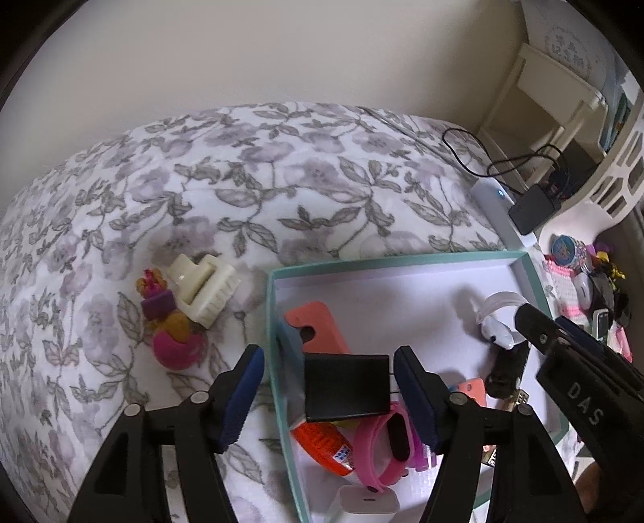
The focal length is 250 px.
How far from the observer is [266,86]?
0.313 m

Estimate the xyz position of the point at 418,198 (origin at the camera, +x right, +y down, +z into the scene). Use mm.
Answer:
(109, -99, 267)

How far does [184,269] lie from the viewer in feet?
0.569

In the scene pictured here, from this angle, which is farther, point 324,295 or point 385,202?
point 385,202

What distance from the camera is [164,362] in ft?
0.458

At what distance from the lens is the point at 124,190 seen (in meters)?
0.228

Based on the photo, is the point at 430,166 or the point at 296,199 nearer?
the point at 296,199

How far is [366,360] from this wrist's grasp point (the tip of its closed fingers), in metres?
0.026

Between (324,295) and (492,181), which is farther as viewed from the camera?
(492,181)

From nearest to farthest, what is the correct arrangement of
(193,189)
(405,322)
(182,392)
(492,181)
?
1. (182,392)
2. (405,322)
3. (193,189)
4. (492,181)

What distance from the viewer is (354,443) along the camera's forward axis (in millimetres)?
136

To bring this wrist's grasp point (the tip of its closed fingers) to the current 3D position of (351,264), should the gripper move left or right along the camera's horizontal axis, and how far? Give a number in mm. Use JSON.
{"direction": "right", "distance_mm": 20}

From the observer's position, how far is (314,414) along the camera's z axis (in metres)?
0.121

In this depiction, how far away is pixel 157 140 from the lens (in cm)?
27.5

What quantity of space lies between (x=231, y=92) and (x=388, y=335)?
0.441m

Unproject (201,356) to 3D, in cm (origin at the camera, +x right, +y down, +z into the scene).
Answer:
(-9.9, 5.8, 17.1)

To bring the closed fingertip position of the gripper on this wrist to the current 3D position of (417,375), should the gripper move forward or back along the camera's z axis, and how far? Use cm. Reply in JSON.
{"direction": "back", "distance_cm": 4.6}

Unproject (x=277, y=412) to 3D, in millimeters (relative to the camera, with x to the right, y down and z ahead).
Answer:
(-30, 80, 137)

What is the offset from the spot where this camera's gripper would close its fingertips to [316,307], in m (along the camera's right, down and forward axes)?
(-0.007, -0.017, 0.046)

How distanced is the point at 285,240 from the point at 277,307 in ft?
0.212

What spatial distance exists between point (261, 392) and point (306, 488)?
84mm

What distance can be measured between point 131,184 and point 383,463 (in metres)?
0.414

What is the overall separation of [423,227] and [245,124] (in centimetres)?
28.7

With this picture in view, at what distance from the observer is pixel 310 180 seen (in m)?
0.256

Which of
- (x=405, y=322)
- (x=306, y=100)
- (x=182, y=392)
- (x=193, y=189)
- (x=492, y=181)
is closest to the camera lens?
(x=182, y=392)

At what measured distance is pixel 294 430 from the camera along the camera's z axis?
0.139 metres

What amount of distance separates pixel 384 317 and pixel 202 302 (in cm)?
14.3
